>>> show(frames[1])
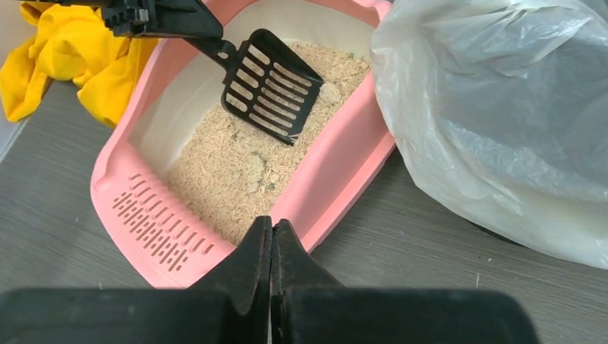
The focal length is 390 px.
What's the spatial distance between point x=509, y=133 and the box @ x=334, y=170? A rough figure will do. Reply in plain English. Roughly 14 centimeters in a straight line.
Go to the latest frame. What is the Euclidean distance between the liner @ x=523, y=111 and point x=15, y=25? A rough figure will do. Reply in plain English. About 82 centimeters apart.
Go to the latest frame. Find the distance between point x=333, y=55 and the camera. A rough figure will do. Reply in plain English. The depth is 51 centimeters.
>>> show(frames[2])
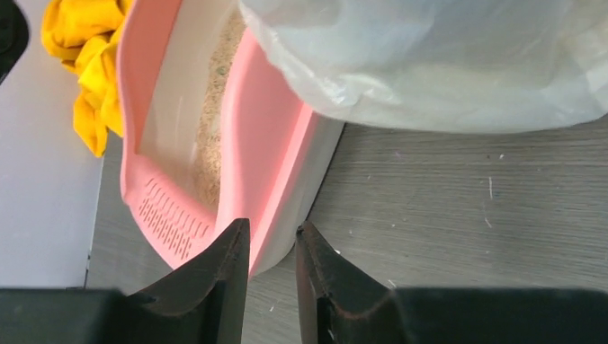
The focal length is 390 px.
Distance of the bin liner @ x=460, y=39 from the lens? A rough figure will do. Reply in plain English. It's about 14 centimeters away.
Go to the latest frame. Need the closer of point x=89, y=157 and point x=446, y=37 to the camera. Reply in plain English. Point x=446, y=37, it seems.
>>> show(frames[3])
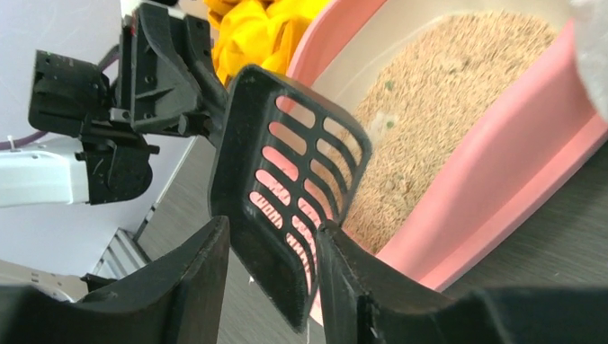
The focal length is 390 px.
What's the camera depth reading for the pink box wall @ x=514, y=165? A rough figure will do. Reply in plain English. Its depth is about 26 centimeters.
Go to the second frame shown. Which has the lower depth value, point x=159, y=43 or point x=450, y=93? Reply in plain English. Point x=450, y=93 is the nearer one.
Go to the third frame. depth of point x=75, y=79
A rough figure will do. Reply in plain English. Estimated at 33 centimeters.
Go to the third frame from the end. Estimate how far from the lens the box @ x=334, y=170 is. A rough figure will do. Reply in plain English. About 33 centimeters.
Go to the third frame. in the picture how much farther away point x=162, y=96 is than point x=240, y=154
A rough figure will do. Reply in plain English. Just about 6 centimeters.
